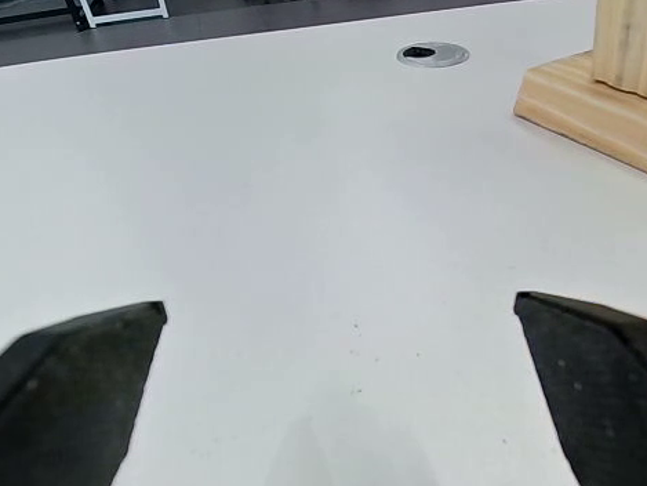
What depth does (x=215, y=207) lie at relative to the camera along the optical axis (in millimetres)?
229

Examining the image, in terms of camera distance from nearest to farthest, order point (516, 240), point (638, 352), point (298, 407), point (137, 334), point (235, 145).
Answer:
1. point (638, 352)
2. point (137, 334)
3. point (298, 407)
4. point (516, 240)
5. point (235, 145)

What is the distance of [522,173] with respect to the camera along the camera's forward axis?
0.242 m

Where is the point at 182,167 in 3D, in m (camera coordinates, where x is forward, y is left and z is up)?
(0.262, 0.086, 0.046)

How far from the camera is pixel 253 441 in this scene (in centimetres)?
12.5

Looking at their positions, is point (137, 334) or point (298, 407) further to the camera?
point (298, 407)

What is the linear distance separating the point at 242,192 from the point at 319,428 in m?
0.148

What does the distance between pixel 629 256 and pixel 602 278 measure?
2.2 cm

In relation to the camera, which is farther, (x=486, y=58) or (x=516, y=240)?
(x=486, y=58)

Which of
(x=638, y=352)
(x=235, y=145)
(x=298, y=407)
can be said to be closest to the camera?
(x=638, y=352)

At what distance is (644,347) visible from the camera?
0.062 meters

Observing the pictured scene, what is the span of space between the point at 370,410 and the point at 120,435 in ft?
0.267

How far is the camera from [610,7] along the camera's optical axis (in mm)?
251

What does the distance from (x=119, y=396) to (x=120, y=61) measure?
42.0cm

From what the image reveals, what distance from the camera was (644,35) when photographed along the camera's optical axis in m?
0.238

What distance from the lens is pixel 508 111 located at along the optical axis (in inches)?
11.90

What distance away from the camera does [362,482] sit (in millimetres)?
114

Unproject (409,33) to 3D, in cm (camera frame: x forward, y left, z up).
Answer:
(43.5, -8.3, 20.2)

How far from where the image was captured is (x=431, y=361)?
0.147m

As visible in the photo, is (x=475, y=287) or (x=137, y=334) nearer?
(x=137, y=334)

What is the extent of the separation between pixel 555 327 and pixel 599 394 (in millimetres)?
16

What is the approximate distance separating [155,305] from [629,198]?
23.4 centimetres

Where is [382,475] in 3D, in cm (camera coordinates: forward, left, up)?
(11.5, -1.7, -6.8)
